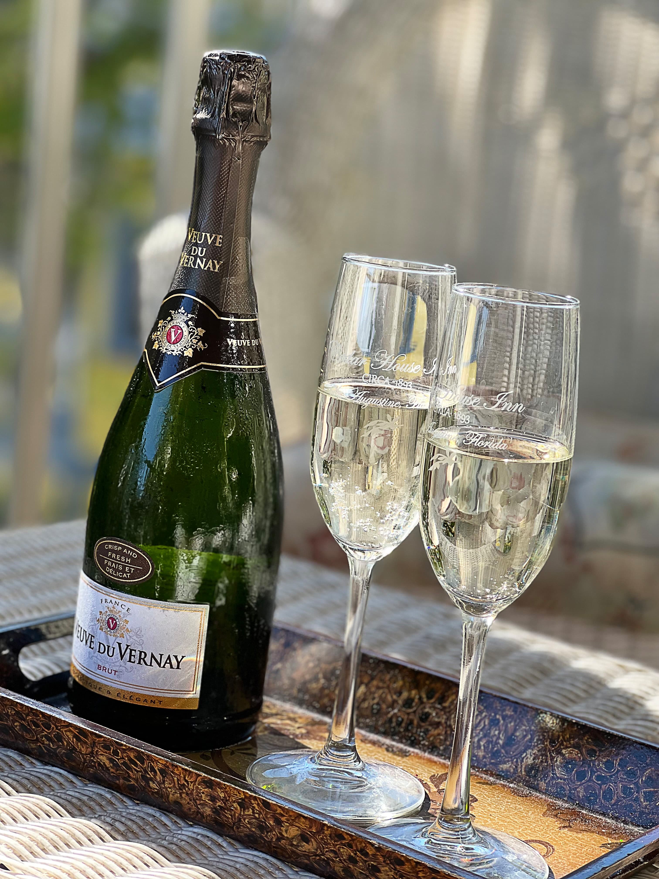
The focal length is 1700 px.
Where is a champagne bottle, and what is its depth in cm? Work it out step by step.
Position in the image: (190, 469)
Opposite edges: (158, 743), (237, 52)
Size in the image = sqrt((237 - 158)**2 + (743 - 52)**2) = 696 px
Physical size ~ 30.5 cm
Distance = focal length * physical size / size in the image = 1700 * 30.5 / 696 = 74.5 cm
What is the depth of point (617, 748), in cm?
72.5
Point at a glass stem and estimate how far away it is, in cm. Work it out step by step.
Position in the image: (463, 728)
Opposite edges: (452, 830), (477, 617)
Size in the image = sqrt((477 - 452)**2 + (830 - 617)**2) = 214 px
Physical size ~ 8.2 cm
Distance = focal length * physical size / size in the image = 1700 * 8.2 / 214 = 65.1 cm
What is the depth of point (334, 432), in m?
0.686
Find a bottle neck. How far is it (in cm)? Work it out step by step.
Position in the image: (221, 226)
Opposite edges: (219, 309), (224, 142)
Size in the image = sqrt((224 - 219)**2 + (309 - 142)**2) = 167 px
Physical size ~ 7.2 cm
Distance = focal length * physical size / size in the image = 1700 * 7.2 / 167 = 73.3 cm
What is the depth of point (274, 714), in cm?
78.2
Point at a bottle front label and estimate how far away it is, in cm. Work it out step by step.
Position in the image: (138, 647)
Opposite edges: (76, 619), (199, 675)
Size in the image = sqrt((199 - 76)**2 + (675 - 619)**2) = 135 px
Physical size ~ 5.6 cm
Distance = focal length * physical size / size in the image = 1700 * 5.6 / 135 = 70.5 cm
